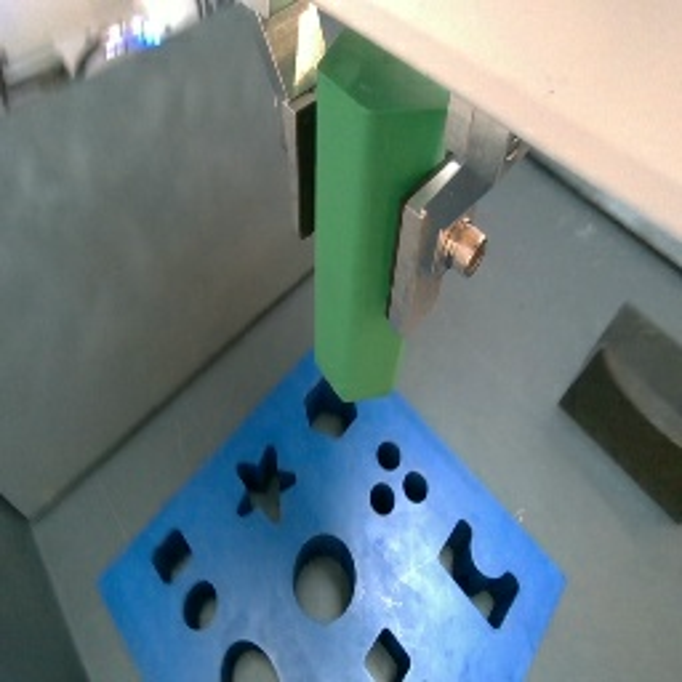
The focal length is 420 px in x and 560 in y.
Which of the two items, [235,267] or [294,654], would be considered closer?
[294,654]

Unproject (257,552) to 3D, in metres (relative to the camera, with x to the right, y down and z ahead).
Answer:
(-0.052, 0.108, 0.287)

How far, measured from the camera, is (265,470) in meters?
0.333

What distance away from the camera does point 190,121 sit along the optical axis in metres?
0.373

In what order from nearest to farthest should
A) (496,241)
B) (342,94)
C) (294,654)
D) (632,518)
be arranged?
1. (342,94)
2. (294,654)
3. (632,518)
4. (496,241)

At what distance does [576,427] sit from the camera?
39.4 cm

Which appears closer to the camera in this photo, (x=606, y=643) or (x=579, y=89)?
(x=579, y=89)

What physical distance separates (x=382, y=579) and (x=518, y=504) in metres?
0.150

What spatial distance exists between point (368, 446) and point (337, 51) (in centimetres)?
24.5

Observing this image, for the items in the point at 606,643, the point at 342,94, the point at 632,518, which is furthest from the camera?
the point at 632,518

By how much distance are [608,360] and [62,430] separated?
0.454m

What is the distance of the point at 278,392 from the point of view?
342 millimetres

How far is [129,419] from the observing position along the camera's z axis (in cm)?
36.5

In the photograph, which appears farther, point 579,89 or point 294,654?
point 294,654

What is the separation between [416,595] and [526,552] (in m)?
0.084

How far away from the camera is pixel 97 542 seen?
1.092ft

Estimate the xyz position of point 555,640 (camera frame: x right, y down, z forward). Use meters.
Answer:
(0.170, 0.170, 0.315)

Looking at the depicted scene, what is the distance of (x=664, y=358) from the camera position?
0.400 metres

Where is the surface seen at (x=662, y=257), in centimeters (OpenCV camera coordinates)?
(39.3, -7.8, 49.3)

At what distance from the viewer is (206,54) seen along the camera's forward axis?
1.234ft

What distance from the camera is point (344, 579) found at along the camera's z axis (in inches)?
12.77

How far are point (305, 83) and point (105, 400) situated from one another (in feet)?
1.026
